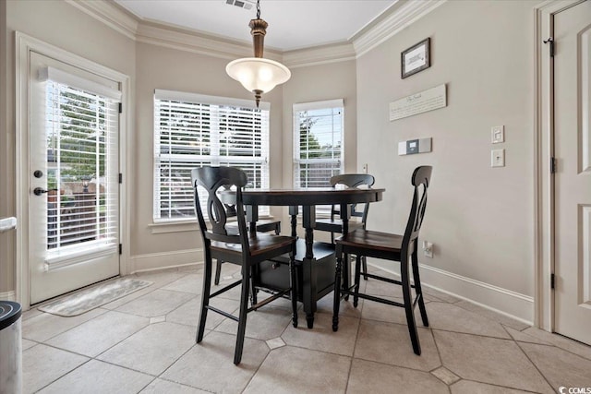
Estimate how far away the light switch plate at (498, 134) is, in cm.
205.3
